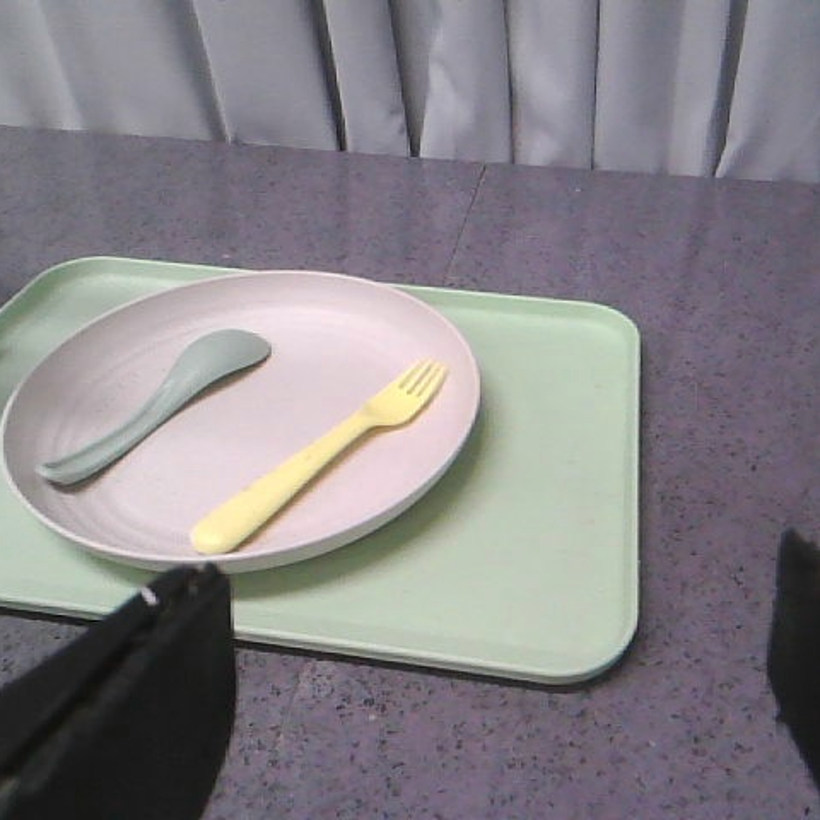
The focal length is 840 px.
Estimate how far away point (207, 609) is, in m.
0.11
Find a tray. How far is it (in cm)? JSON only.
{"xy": [506, 576], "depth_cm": 35.9}
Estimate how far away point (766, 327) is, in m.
0.52
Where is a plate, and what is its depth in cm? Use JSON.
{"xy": [342, 333], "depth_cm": 49.0}
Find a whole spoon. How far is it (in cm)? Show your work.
Pixel: (217, 354)
Edges: (43, 477), (253, 333)
Size in the image = sqrt((253 - 43)**2 + (477 - 333)**2) = 255 px
Actual size ~ 13.3 cm
Distance = focal length * actual size / size in the image = 840 * 13.3 / 255 = 43.8 cm
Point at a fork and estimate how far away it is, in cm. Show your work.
Pixel: (395, 405)
Edges: (197, 548), (446, 367)
Size in the image = sqrt((446 - 197)**2 + (548 - 367)**2) = 308 px
Actual size ~ 16.0 cm
Distance = focal length * actual size / size in the image = 840 * 16.0 / 308 = 43.6 cm
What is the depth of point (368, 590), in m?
0.35
